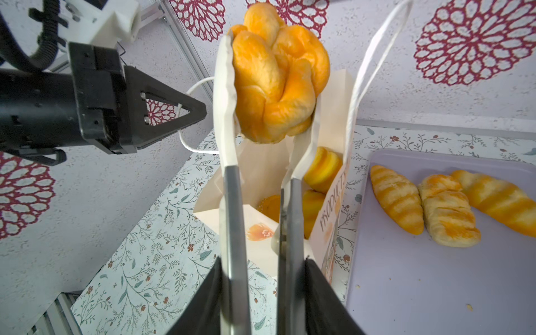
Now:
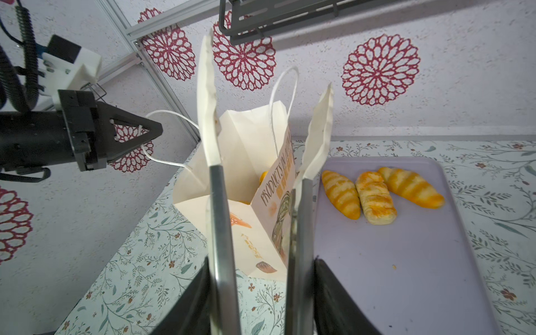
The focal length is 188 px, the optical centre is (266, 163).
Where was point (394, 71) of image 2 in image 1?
[505, 36]
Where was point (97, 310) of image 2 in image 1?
[117, 281]
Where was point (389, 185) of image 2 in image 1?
[469, 196]
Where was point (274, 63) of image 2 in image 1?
[324, 20]
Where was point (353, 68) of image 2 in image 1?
[437, 30]
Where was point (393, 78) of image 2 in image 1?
[498, 46]
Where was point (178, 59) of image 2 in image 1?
[205, 13]
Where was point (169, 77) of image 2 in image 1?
[195, 36]
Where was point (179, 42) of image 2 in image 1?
out of view
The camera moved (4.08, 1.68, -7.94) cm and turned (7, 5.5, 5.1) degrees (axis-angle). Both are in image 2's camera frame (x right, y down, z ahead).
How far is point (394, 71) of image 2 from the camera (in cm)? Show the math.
In image 1: (505, 36)
Lens distortion: small, but non-square pixels can throw off triangulation
Depth by eye ≈ 46.1 cm
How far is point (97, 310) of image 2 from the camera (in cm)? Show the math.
In image 1: (117, 281)
Lens distortion: small, but non-square pixels can throw off triangulation
Depth by eye ≈ 47.3 cm
